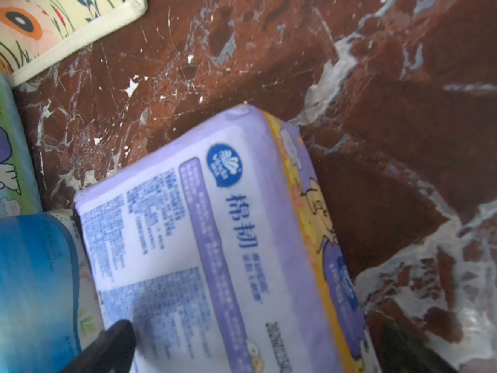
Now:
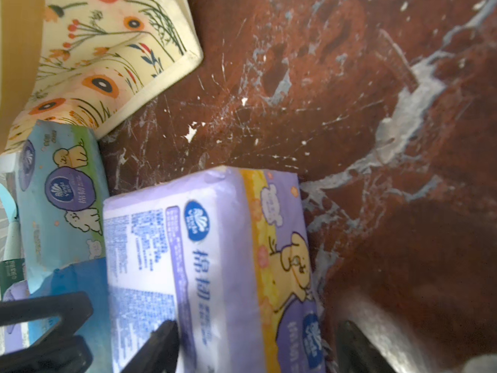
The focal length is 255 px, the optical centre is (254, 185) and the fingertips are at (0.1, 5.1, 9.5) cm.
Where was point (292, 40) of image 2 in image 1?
[239, 4]
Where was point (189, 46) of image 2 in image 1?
out of view
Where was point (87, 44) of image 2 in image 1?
out of view
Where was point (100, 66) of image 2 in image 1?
out of view
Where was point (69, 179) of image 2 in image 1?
out of view
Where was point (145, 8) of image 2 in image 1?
out of view
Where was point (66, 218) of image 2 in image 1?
out of view
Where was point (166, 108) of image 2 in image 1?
[103, 58]
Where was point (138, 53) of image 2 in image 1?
out of view
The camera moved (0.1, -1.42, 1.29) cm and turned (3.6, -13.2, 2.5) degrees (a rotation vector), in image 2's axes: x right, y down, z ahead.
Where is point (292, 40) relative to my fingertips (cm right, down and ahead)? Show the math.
Same point in image 1: (239, 4)
Lens distortion: small, but non-square pixels can throw off triangulation
Estimated depth ≈ 13.0 cm
Right of the camera ≈ 2.0 cm
Down from the camera ≈ -6.9 cm
Offset = (right, down, depth) − fingertips = (2.0, -6.9, 13.0) − (0.1, 5.1, 9.5) = (1.9, -12.0, 3.5) cm
Between the fingers? no
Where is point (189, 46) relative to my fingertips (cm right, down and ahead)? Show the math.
Same point in image 1: out of view, so can't triangulate
Estimated depth ≈ 17.0 cm
Right of the camera ≈ -4.3 cm
Down from the camera ≈ -8.7 cm
Offset = (right, down, depth) − fingertips = (-4.3, -8.7, 17.0) − (0.1, 5.1, 9.5) = (-4.4, -13.8, 7.5) cm
Between the fingers? no
